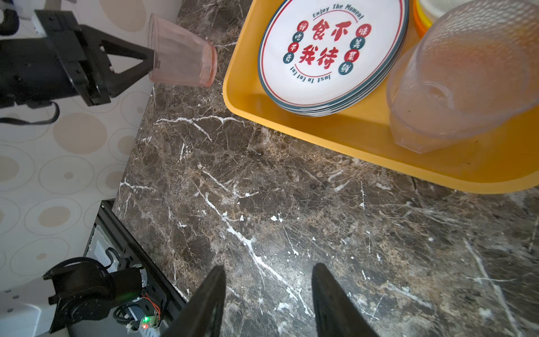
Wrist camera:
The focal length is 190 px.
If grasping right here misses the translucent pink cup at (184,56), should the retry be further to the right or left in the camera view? left
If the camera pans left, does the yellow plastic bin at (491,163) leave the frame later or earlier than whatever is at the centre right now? earlier
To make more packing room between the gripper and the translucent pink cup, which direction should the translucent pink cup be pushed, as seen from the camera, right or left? left
